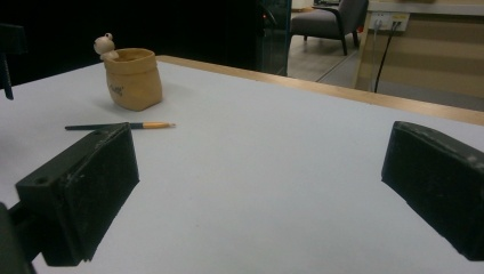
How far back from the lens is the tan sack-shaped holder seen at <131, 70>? The tan sack-shaped holder seen at <131, 70> sits about 34.5 cm away.
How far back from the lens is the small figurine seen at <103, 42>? The small figurine seen at <103, 42> sits about 34.8 cm away.
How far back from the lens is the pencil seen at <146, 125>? The pencil seen at <146, 125> sits about 33.2 cm away.
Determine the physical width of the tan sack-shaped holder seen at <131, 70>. Probably around 7.7 cm.
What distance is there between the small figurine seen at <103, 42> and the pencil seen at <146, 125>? About 13.7 cm.
